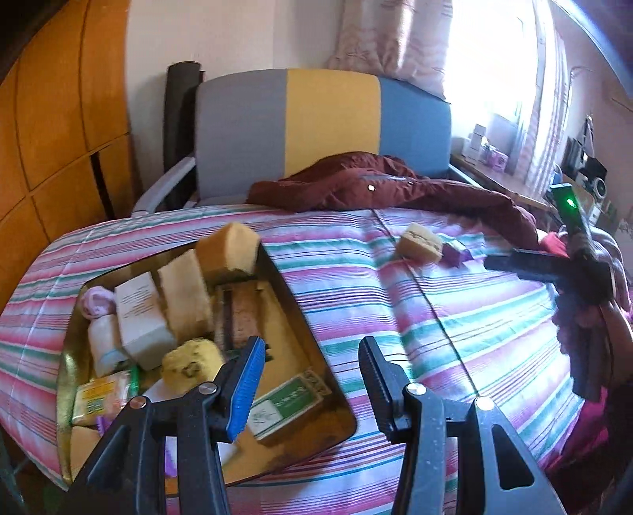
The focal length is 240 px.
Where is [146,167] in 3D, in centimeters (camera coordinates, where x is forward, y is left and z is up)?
(105.4, 93.4, 61.9)

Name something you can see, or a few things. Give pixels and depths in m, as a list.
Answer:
- gold tray [289,343]: 0.248 m

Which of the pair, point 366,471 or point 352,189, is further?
point 352,189

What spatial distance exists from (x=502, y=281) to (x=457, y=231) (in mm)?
149

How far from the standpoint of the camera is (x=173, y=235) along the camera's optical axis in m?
0.39

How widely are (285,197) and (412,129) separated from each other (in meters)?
0.79

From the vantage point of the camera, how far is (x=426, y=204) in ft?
1.64

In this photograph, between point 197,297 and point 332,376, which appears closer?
point 332,376

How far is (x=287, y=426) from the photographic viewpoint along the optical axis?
0.520ft

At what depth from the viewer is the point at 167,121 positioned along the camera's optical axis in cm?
78.1

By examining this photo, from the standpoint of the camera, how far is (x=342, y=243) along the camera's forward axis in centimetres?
38.1

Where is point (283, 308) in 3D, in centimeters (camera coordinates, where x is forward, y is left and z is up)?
(27.7, 3.2, -3.6)

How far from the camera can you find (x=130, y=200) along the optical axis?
991mm

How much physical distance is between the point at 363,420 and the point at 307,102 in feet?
3.24

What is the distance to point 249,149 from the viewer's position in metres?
0.84

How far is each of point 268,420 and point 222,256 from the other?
16.7 cm

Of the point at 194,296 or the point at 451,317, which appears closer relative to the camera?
the point at 194,296

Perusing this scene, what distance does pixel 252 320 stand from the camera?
242 mm
